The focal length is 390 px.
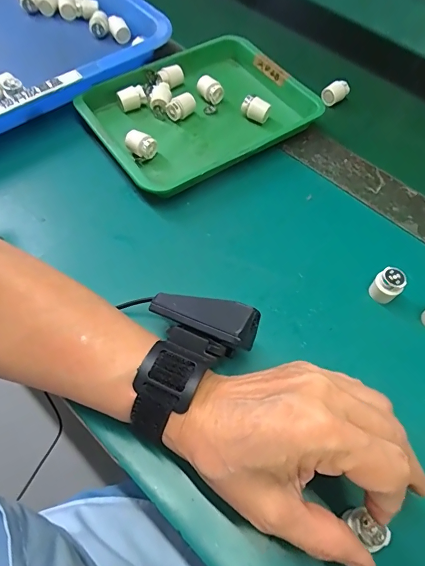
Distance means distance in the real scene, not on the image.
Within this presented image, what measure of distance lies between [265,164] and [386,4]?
0.70m

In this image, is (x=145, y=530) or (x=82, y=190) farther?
(x=145, y=530)

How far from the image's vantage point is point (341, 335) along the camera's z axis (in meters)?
0.30

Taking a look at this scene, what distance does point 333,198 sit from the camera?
0.37 m

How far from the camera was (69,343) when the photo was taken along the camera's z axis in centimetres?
22.6

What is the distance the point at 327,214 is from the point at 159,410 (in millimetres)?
243

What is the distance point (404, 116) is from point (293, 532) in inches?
17.61

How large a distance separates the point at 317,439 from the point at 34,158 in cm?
35.7

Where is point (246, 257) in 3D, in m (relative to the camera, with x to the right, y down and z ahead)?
(0.030, -0.022, 0.335)

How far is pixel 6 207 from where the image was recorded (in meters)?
0.35

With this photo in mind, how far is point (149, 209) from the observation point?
1.161 feet

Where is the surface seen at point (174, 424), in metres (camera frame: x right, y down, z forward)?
(-0.021, 0.077, 0.213)

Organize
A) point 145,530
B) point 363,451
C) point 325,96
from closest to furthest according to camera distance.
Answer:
point 363,451
point 145,530
point 325,96

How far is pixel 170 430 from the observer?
213mm

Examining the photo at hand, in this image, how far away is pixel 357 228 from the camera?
1.168ft

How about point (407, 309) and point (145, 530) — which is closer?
point (407, 309)

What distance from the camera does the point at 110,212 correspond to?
0.35m

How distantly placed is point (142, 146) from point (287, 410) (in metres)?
0.28

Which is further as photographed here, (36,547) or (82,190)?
(82,190)

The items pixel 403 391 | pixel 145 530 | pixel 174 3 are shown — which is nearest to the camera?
pixel 403 391

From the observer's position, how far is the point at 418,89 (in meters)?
0.91

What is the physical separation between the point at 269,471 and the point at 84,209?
26.8cm

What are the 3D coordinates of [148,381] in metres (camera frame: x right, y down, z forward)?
(-0.036, 0.055, 0.217)
